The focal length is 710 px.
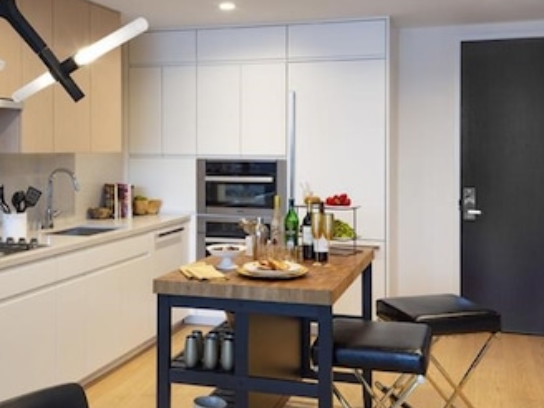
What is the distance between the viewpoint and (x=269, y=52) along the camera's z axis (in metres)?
5.40

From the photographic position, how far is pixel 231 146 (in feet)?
18.1

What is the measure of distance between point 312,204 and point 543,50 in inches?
115

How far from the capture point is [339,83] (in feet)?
17.1

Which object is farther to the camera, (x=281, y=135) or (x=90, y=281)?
(x=281, y=135)

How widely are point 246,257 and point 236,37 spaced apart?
2.69 m

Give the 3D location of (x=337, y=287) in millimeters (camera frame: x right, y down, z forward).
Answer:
(243, 312, 2636)

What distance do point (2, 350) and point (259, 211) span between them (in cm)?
255

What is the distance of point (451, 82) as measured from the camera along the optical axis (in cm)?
554

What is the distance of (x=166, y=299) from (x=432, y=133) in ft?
11.3

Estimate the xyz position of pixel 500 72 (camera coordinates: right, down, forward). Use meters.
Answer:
(1.72, -0.99, 5.43)

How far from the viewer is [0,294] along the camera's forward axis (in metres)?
3.29

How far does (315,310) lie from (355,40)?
3.06 m

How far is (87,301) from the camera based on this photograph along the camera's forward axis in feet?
13.3

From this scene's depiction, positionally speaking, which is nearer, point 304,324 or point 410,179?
point 304,324

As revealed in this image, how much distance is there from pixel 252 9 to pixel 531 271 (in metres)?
2.83

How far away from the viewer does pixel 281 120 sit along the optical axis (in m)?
5.38

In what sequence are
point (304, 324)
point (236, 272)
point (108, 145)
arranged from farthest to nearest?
point (108, 145) > point (304, 324) > point (236, 272)

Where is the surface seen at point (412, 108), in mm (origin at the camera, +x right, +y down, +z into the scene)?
(1101, -747, 5645)

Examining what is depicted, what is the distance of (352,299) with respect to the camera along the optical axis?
539 cm

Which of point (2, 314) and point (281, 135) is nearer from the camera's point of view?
point (2, 314)

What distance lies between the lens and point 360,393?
400 centimetres

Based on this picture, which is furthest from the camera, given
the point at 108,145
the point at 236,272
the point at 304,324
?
the point at 108,145
